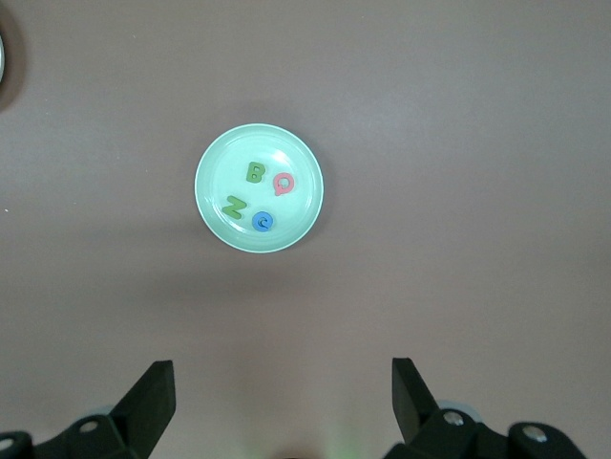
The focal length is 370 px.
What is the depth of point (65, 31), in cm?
55.6
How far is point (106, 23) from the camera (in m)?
0.553
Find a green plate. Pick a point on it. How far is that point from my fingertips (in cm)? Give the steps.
Where the fingertips would meet: at (283, 365), depth ≈ 16.4 cm
Green plate: at (258, 176), depth ≈ 58.6 cm
Forward = object depth - fingertip depth = 58.6 - 16.4 = 42.2 cm
Right of the fingertips ≈ -6.7 cm
Down from the fingertips ≈ -14.6 cm
Total distance = √(forward² + right² + down²) = √(42.2² + (-6.7)² + (-14.6)²) = 45.2 cm
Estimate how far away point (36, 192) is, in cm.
60.1
